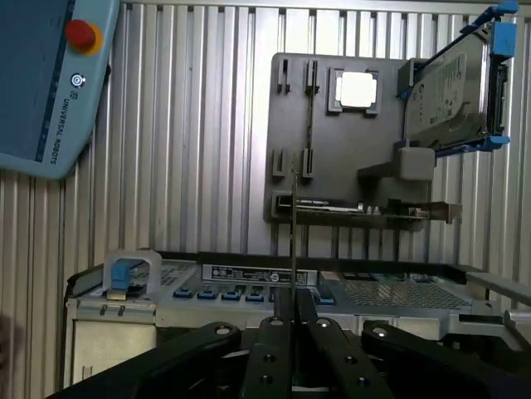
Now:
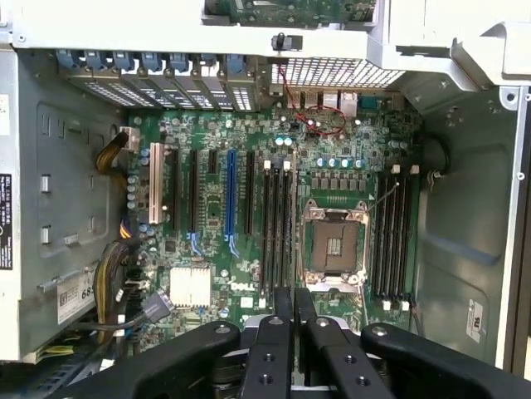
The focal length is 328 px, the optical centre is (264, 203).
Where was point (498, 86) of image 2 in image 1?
out of view
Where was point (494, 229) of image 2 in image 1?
out of view
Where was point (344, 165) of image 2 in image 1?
hidden
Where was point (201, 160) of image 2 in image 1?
hidden
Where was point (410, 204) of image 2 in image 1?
hidden
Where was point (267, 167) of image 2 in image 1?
hidden
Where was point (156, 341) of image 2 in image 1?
out of view
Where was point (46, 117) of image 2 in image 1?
hidden
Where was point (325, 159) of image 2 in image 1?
hidden
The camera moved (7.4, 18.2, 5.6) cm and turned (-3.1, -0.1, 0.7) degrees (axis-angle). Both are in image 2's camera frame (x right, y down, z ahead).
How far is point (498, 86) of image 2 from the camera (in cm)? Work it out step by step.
Same point in image 1: out of view, so can't triangulate
Depth ≈ 21.4 cm
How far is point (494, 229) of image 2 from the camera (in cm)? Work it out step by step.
Same point in image 1: out of view, so can't triangulate
Depth ≈ 24.6 cm
